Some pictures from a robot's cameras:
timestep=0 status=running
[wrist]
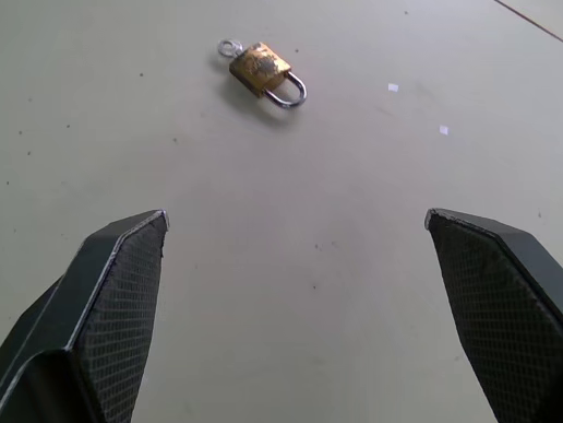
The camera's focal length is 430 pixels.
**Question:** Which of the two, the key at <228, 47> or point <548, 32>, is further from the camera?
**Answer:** point <548, 32>

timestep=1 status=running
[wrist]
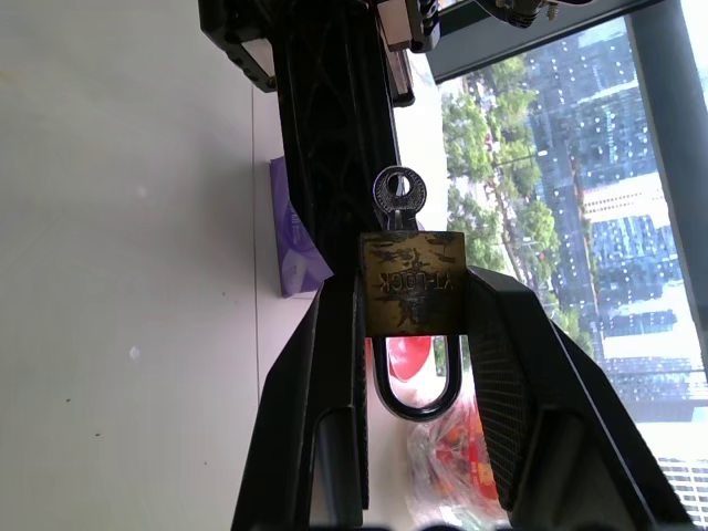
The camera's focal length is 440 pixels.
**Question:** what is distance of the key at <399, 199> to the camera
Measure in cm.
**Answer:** about 10.4 cm

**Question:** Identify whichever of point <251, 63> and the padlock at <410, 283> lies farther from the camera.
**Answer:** point <251, 63>

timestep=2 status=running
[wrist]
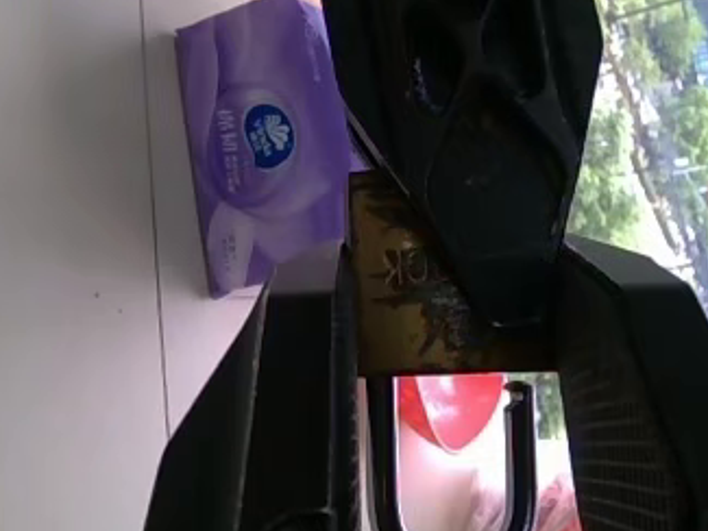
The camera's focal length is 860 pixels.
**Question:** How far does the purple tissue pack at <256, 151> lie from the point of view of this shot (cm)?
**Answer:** about 33.5 cm

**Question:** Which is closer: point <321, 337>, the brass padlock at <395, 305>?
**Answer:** point <321, 337>

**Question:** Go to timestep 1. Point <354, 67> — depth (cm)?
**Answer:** about 11.2 cm

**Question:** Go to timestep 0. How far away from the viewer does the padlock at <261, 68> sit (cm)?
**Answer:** about 20.3 cm

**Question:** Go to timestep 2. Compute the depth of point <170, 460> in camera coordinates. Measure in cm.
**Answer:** about 6.6 cm

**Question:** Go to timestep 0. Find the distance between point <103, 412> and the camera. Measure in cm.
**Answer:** about 6.2 cm

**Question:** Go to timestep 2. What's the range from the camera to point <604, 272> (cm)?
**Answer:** about 8.2 cm

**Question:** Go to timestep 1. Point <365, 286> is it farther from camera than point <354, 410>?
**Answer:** yes

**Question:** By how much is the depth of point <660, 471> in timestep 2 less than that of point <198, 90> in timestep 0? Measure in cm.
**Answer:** 13.3 cm

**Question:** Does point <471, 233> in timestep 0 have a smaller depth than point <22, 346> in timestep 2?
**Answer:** yes

